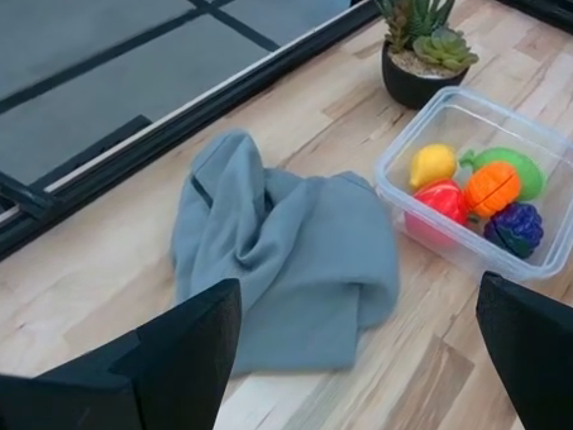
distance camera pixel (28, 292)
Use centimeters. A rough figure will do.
35cm.
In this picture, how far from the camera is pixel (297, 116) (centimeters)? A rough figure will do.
48cm.
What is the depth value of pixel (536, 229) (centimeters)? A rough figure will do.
34cm.
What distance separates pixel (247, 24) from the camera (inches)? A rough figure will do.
80in.
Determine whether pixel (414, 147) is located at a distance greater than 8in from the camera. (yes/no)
Yes.
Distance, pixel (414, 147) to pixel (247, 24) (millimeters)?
1886mm.
